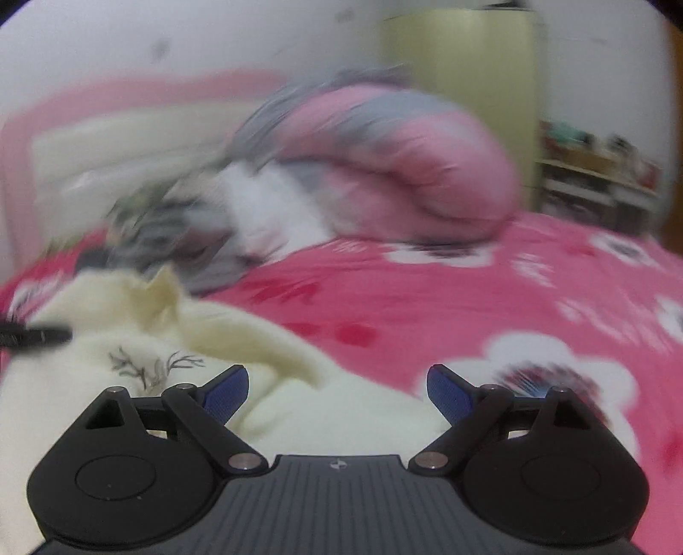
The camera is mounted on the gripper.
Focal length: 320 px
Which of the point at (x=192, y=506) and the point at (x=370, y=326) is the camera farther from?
The point at (x=370, y=326).
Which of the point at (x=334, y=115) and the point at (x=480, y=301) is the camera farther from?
The point at (x=334, y=115).
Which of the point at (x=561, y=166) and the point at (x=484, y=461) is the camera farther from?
The point at (x=561, y=166).
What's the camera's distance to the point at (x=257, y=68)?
Around 111.1 cm.
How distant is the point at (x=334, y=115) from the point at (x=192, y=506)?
Around 68.5 cm.
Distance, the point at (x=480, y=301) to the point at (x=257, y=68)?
Around 133.8 cm.
